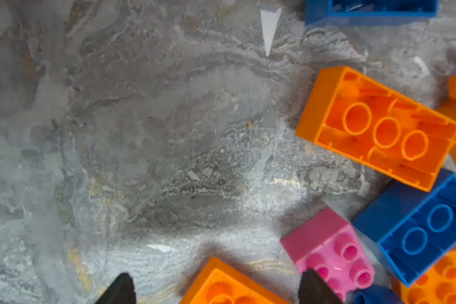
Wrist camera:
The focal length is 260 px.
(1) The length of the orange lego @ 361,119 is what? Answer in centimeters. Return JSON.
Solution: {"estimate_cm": 6.7}
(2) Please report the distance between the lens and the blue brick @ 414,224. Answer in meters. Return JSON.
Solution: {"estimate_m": 0.131}
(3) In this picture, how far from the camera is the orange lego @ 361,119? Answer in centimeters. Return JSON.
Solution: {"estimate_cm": 11.5}
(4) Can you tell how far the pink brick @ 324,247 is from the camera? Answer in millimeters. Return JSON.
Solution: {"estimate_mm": 125}
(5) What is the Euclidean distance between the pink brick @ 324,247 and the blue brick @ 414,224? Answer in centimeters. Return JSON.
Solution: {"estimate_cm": 4.8}
